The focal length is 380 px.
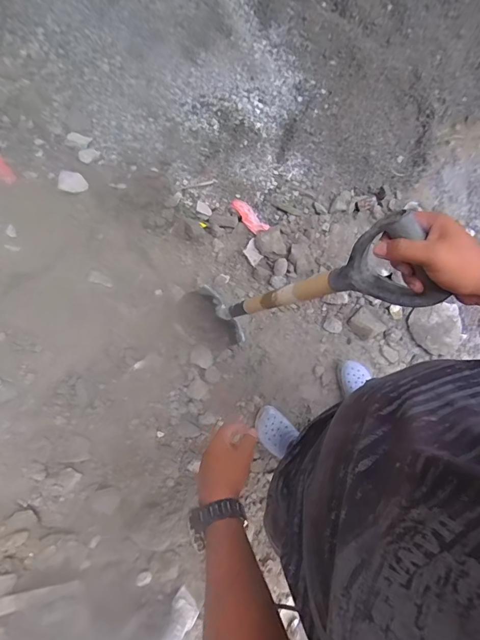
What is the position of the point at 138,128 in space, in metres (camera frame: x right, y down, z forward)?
(-0.346, -0.650, 1.304)

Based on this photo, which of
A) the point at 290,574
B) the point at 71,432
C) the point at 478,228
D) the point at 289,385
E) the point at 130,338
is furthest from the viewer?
the point at 478,228

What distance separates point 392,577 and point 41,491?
1061 mm

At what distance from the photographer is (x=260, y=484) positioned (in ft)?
4.23

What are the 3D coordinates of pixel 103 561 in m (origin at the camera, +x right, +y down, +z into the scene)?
(-0.361, 0.639, 1.016)

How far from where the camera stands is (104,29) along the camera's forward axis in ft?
4.28

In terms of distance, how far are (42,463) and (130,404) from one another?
0.931ft

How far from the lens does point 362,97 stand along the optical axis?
163.9cm

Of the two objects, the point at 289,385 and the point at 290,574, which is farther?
the point at 289,385

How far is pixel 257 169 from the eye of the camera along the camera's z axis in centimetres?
146.4

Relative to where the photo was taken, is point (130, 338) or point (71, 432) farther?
point (130, 338)

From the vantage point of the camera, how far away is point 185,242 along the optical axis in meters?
1.40

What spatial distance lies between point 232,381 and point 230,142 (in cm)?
88.5

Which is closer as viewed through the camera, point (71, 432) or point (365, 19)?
point (71, 432)

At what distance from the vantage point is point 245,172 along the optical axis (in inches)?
57.09

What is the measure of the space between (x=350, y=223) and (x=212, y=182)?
568mm

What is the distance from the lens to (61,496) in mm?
1032

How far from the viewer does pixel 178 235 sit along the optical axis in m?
1.39

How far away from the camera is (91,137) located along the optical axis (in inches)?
49.03

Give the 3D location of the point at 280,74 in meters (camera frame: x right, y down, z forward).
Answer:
(0.157, -0.966, 1.507)

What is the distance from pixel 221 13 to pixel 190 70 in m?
0.24

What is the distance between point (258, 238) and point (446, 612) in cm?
135.1

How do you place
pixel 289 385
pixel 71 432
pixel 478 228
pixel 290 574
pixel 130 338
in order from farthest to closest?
pixel 478 228 → pixel 289 385 → pixel 130 338 → pixel 71 432 → pixel 290 574
